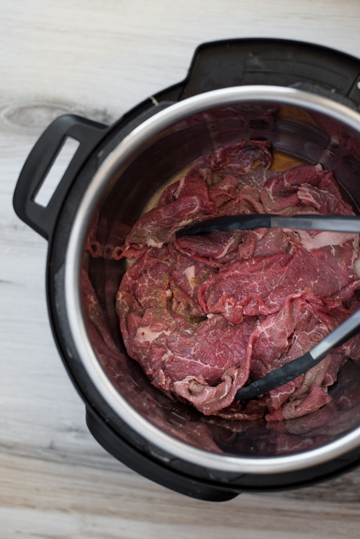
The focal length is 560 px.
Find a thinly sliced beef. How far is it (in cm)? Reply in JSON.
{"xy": [278, 279], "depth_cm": 42.9}
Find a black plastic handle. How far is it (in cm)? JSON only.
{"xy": [44, 166], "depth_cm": 34.9}
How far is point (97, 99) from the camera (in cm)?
45.2
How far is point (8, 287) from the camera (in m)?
0.463
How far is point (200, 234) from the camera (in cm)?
44.1
